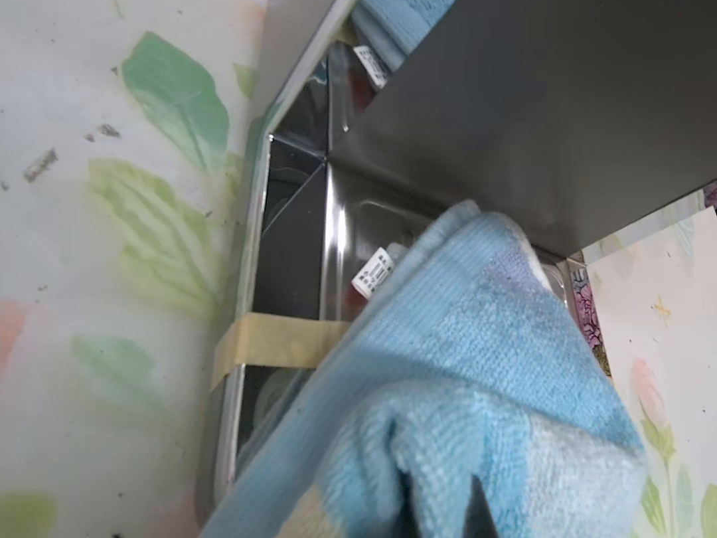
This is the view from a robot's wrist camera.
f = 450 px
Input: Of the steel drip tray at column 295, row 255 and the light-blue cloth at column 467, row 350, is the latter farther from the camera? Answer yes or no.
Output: No.
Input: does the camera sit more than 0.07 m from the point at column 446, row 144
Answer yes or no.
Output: Yes.
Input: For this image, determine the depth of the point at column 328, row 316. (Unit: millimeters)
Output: It's roughly 132 mm from the lens.
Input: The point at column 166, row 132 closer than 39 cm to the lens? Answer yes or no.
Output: Yes.
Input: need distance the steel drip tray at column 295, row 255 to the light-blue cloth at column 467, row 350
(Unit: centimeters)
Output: roughly 5.7 cm
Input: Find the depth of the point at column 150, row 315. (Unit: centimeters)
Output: That's 14.4 cm.
